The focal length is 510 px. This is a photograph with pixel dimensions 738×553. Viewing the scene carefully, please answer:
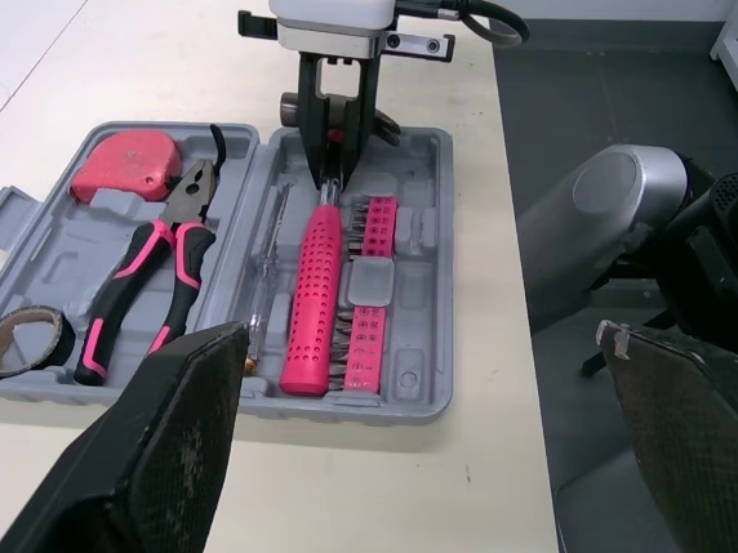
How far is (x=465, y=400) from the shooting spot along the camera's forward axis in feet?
0.799

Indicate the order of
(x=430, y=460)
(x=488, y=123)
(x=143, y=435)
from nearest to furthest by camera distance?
(x=143, y=435) → (x=430, y=460) → (x=488, y=123)

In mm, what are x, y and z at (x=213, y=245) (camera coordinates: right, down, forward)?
(-88, -17, 289)

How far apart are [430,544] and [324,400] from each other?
75 millimetres

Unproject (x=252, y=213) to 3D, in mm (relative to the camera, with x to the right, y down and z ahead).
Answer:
(-68, -36, 297)

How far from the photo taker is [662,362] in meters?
0.080

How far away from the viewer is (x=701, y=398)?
2.75 inches

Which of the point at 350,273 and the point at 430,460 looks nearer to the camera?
the point at 430,460

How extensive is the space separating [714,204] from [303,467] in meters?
0.287

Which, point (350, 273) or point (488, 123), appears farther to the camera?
point (488, 123)

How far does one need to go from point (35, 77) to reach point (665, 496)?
1.720 feet

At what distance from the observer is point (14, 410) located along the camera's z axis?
0.249m

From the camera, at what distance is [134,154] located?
33.4 centimetres

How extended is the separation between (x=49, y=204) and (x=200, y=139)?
0.100 m

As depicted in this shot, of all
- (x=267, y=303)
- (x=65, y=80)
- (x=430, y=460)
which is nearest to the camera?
(x=430, y=460)

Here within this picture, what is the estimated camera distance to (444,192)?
30.4cm

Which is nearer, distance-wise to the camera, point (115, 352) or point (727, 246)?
point (115, 352)

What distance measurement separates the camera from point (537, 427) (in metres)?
0.235

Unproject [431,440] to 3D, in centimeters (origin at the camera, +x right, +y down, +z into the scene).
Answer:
(2.9, 7.6, 23.2)

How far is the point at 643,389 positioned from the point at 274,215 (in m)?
0.248

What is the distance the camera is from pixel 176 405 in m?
0.067

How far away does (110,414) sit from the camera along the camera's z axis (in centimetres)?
6.6

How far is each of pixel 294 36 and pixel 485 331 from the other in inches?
6.62
